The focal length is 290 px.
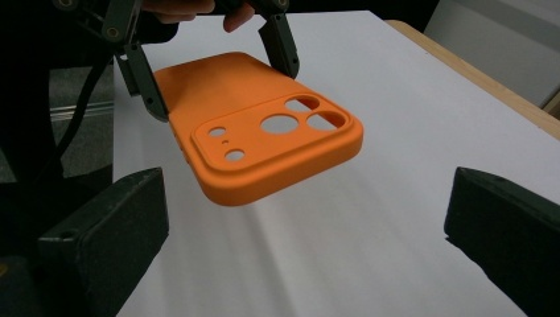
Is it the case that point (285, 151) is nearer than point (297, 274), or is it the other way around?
point (285, 151)

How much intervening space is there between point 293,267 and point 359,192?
0.324 feet

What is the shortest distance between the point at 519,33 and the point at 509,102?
3.761 feet

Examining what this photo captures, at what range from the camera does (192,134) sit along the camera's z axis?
0.407 ft

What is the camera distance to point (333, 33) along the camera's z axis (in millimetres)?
524

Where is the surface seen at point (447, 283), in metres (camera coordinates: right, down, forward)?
(0.125, 0.094, 0.212)

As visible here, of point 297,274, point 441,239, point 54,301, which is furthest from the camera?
point 441,239

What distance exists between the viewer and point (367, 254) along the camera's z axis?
223mm

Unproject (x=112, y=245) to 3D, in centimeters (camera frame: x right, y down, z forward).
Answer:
(-3.7, 1.9, 6.4)

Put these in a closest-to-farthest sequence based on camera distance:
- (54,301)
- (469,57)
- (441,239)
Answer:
(54,301) < (441,239) < (469,57)

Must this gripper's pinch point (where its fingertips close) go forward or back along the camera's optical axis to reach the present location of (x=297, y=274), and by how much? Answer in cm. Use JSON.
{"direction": "forward", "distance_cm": 9.4}

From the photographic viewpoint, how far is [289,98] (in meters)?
0.147

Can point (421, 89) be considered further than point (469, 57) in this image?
No

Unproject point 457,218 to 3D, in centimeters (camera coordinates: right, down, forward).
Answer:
(5.5, 1.9, 8.8)

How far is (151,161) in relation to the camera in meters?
0.267

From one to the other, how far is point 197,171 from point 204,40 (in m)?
0.400

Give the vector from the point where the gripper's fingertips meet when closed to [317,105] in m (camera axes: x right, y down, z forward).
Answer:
(0.010, -0.033, 0.031)

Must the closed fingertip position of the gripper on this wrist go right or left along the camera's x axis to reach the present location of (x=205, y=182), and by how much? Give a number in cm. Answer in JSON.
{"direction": "left", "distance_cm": 3.6}

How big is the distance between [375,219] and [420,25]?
1.565 m

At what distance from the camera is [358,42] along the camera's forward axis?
19.97 inches

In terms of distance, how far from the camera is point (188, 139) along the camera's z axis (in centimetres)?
12.5

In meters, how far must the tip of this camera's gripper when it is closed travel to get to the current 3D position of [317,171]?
0.009

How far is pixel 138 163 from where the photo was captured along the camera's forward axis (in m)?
0.264

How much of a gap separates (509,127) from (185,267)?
414 millimetres

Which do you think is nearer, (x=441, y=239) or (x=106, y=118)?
(x=441, y=239)

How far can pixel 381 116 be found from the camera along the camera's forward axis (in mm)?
355

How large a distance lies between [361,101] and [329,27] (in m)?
0.242
